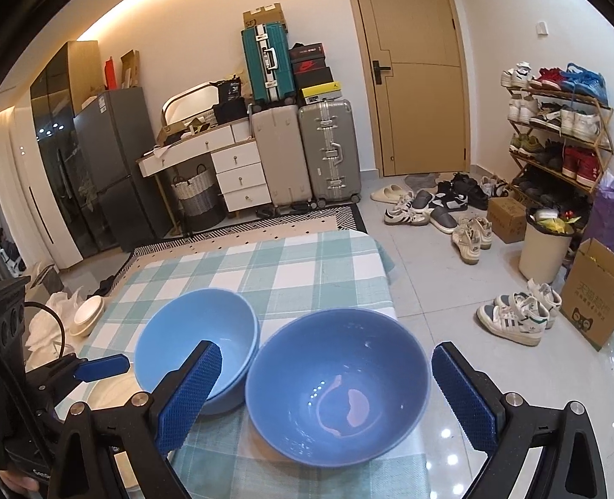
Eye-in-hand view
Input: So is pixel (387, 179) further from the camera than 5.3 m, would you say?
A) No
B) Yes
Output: A)
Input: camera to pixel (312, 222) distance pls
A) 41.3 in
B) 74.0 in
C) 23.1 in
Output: B)
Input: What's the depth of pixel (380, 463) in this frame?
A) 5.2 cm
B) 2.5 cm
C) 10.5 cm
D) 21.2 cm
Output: D)
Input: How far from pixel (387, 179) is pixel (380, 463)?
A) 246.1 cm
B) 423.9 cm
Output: A)
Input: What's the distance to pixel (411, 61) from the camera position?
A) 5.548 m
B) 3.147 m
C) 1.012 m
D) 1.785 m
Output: D)
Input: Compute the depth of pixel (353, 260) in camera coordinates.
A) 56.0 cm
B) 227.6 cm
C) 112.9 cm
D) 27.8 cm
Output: A)
